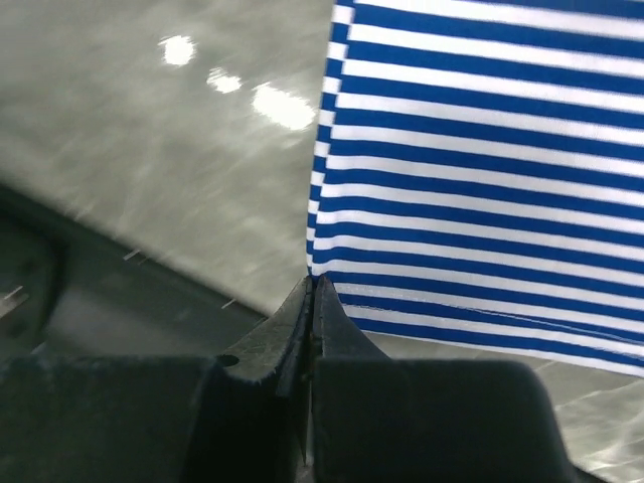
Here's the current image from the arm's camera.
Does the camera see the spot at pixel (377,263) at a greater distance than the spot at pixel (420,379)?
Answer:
yep
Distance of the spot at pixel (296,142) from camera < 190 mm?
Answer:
yep
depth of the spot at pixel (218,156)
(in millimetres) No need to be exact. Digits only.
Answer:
148
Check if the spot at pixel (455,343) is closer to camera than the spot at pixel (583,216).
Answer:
nope
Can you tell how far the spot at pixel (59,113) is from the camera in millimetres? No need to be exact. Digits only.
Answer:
149
